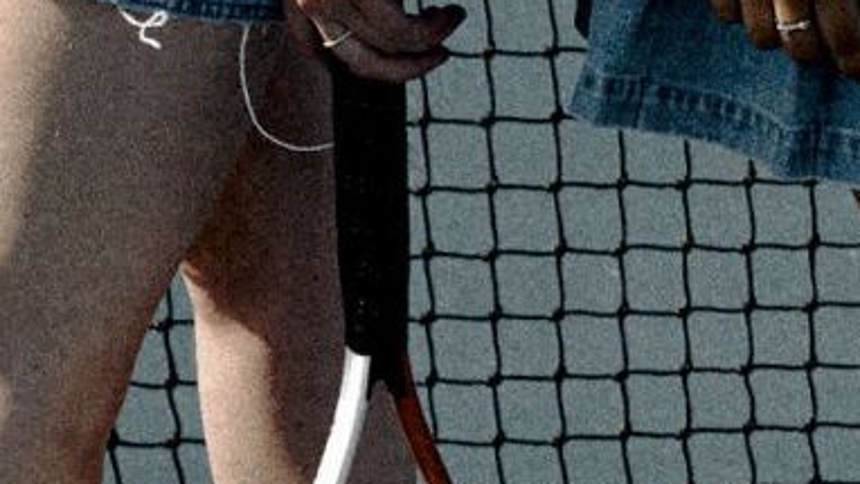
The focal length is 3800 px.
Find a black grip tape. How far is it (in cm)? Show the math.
Pixel: (372, 212)
Edges: (361, 77), (383, 368)
Size in pixels = √((383 - 361)² + (368 - 77)²) = 292 px
Actual size ≈ 14.7 cm
Depth = focal length · actual size / size in pixels = 3800 · 14.7 / 292 = 191.3 cm
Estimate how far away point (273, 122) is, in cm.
206.6
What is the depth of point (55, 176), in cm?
192.3
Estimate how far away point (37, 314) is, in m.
1.935
